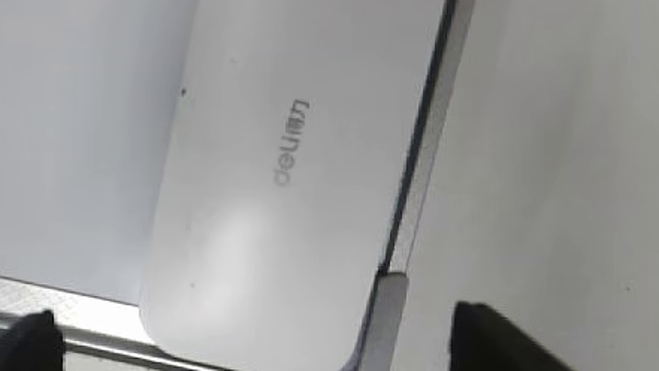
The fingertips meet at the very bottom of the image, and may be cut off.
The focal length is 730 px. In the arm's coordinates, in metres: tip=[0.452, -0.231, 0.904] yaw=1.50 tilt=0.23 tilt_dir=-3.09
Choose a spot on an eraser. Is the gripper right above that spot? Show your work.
Eraser: pixel (295, 126)
Where the gripper would land: (255, 233)
Offset right in the picture ~ 0.010 m
Offset up in the picture ~ 0.030 m
Picture right, in the arm's axes = (cos(yaw), sin(yaw)) = (cos(1.50), sin(1.50)) = (0.071, 0.997)
Picture up, in the arm's axes = (-sin(yaw), cos(yaw)) = (-0.997, 0.071)
Move = offset right * picture right + offset up * picture up = 0.010 * (0.071, 0.997) + 0.030 * (-0.997, 0.071) = (-0.029, 0.012) m
New position = tip + move = (0.452, -0.231) + (-0.029, 0.012) = (0.423, -0.219) m
Length of the move = sqrt((-0.029)**2 + 0.012**2) = 0.031 m
Lined up (within 0.02 m)? 0.031 >= 0.02, so no
